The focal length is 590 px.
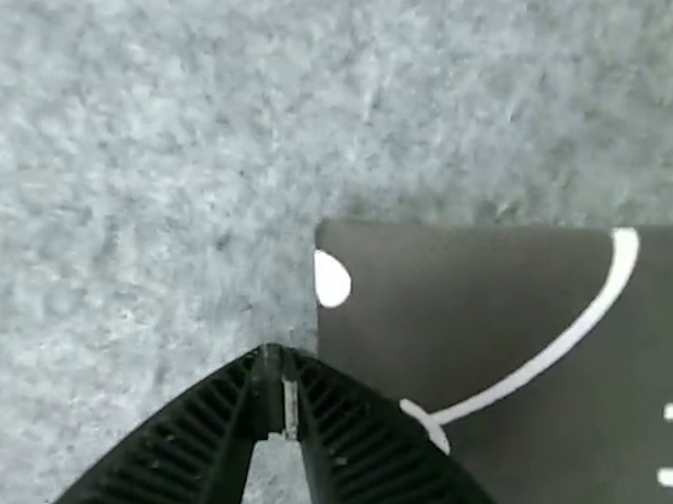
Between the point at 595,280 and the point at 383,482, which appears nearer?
the point at 383,482

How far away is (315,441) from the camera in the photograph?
0.09 m

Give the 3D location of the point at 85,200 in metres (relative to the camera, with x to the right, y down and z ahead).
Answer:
(-0.047, -0.010, 0.110)

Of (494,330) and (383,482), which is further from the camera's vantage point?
(494,330)

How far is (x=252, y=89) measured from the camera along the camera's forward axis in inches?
4.28

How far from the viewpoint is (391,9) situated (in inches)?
4.24

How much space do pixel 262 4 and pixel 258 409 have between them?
0.242ft

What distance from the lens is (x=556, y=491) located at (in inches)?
4.80

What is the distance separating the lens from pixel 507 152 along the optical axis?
11.5 centimetres

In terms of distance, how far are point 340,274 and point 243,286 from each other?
0.02 m

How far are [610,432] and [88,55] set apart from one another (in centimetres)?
12.2

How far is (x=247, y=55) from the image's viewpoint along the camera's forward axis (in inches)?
4.22

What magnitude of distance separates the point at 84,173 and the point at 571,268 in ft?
0.30

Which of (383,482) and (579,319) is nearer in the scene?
(383,482)

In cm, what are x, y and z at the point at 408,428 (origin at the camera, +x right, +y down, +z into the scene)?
(1.2, 2.9, 9.7)

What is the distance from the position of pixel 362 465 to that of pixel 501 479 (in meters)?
0.05

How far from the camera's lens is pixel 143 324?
117 millimetres

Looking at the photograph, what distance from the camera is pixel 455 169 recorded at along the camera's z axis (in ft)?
0.38

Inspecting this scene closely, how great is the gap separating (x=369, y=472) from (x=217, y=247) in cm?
5.1

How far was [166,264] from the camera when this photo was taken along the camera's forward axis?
0.11 meters

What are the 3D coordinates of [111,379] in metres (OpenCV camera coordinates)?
(-0.046, 0.026, 0.119)
